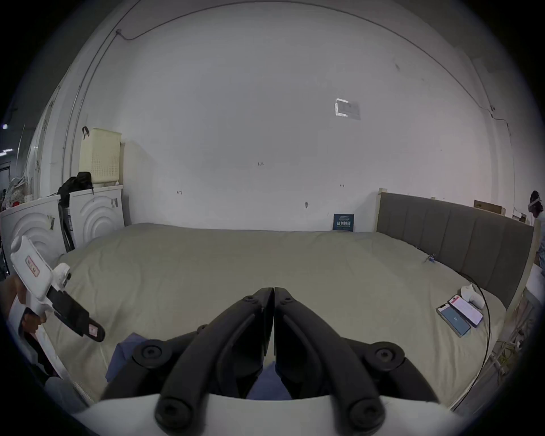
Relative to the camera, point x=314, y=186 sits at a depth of 1.13 m.
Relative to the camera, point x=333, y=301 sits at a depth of 0.39 m.
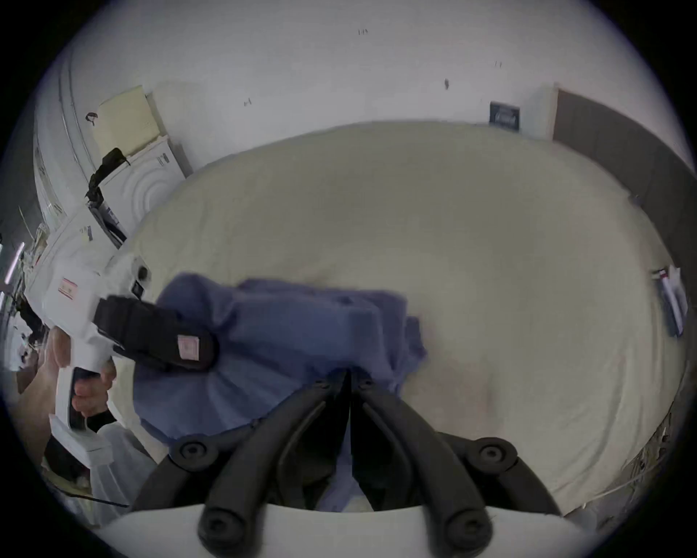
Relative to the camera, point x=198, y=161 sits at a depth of 1.01 m.
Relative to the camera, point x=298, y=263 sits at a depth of 0.22 m.
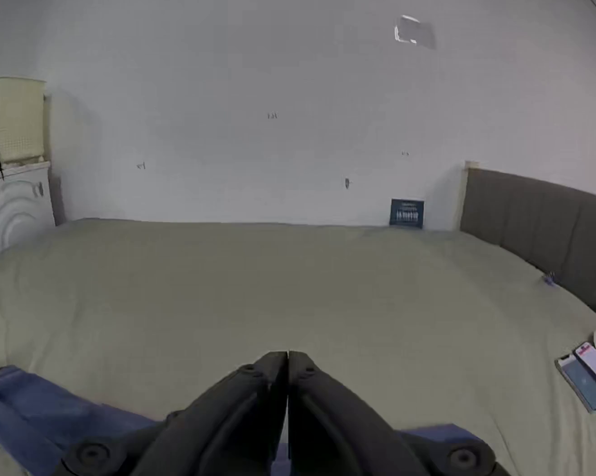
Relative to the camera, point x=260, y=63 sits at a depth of 0.95 m.
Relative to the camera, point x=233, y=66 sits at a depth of 0.94 m.
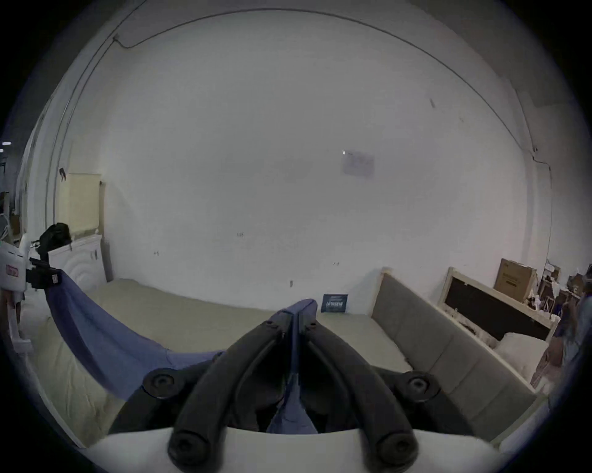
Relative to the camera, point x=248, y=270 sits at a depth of 1.05 m.
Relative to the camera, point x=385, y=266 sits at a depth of 1.13 m.
